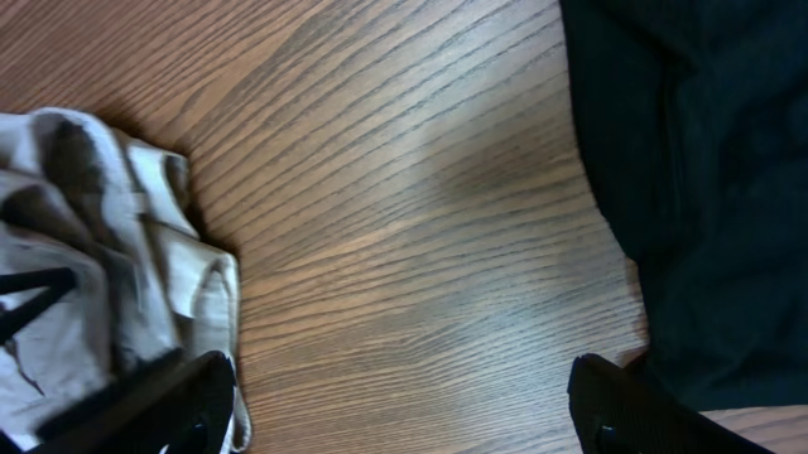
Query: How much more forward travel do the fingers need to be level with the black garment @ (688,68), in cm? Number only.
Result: 9.5
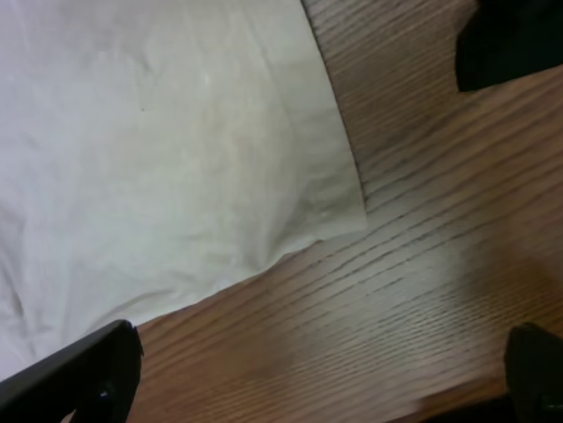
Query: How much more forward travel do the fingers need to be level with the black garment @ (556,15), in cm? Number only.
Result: 13.2
